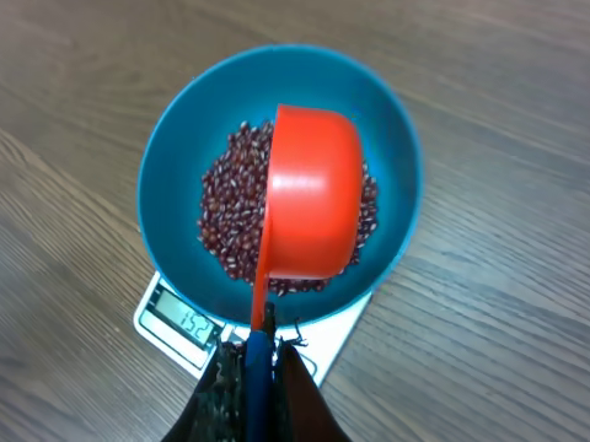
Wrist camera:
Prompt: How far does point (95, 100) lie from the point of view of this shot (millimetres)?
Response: About 389 millimetres.

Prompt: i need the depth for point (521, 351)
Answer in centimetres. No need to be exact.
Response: About 28 centimetres.

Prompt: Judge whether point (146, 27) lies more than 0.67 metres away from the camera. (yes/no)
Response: No

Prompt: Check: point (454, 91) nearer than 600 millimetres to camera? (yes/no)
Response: Yes

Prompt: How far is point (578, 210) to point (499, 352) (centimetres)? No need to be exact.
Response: Roughly 11 centimetres in a straight line.

